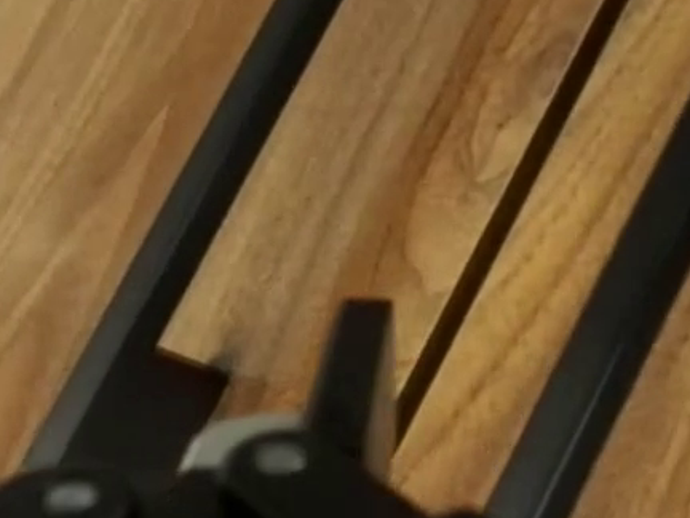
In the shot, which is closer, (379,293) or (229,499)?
(229,499)

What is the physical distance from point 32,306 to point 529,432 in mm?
183

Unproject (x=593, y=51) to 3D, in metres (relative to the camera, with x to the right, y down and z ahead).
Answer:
(0.051, -0.043, 0.236)

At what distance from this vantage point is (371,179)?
26.3 centimetres

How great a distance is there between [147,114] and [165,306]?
88 mm

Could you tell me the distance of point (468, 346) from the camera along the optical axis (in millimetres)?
232

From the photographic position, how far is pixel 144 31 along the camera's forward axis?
1.098 ft

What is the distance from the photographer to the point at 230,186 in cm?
25.0

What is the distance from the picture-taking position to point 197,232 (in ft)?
0.815

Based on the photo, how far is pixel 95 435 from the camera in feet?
0.815

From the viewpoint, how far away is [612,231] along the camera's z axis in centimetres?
22.0

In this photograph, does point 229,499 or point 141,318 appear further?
point 141,318

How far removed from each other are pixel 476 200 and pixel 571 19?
43 millimetres

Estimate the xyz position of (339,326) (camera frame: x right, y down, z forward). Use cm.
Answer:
(0.0, 0.8, 14.7)

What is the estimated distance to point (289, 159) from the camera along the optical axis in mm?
282

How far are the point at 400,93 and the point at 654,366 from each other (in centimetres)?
9.4

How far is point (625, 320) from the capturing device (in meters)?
0.175

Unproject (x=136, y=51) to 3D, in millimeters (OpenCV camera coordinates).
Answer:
(-57, -58, 334)

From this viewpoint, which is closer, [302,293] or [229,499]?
[229,499]
